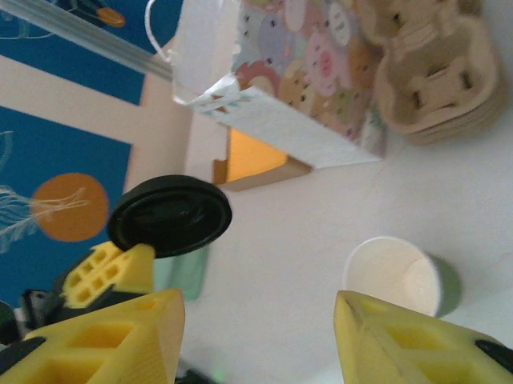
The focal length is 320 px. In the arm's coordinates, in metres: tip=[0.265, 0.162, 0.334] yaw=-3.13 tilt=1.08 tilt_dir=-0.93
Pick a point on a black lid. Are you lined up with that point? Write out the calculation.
Black lid: pixel (175, 214)
Going straight down, the gripper lands at: (508, 302)
Gap right in the picture ≈ -0.139 m
Gap up in the picture ≈ 0.063 m
Picture right, in the arm's axes = (cos(yaw), sin(yaw)) = (cos(-3.13), sin(-3.13)) = (-1.000, -0.012)
Picture up, in the arm's axes = (-sin(yaw), cos(yaw)) = (0.012, -1.000)
Move = gap right × picture right + gap up × picture up = -0.139 × (-1.000, -0.012) + 0.063 × (0.012, -1.000) = (0.140, -0.061) m
Goal = tip + move = (0.265, 0.162) + (0.140, -0.061) = (0.405, 0.101) m
Length of the move = √(0.140² + (-0.061)²) = 0.153 m
Lined up (within 0.02 m)? 0.153 ≥ 0.02, so no
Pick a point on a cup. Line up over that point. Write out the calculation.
Cup: pixel (387, 268)
Going straight down, the gripper lands at: (508, 302)
Gap right in the picture ≈ -0.087 m
Gap up in the picture ≈ 0.033 m
Picture right, in the arm's axes = (cos(yaw), sin(yaw)) = (cos(-3.13), sin(-3.13)) = (-1.000, -0.012)
Picture up, in the arm's axes = (-sin(yaw), cos(yaw)) = (0.012, -1.000)
Move = gap right × picture right + gap up × picture up = -0.087 × (-1.000, -0.012) + 0.033 × (0.012, -1.000) = (0.087, -0.032) m
Goal = tip + move = (0.265, 0.162) + (0.087, -0.032) = (0.352, 0.130) m
Length of the move = √(0.087² + (-0.032)²) = 0.093 m
Lined up before moving (within 0.02 m)? 0.093 ≥ 0.02, so no
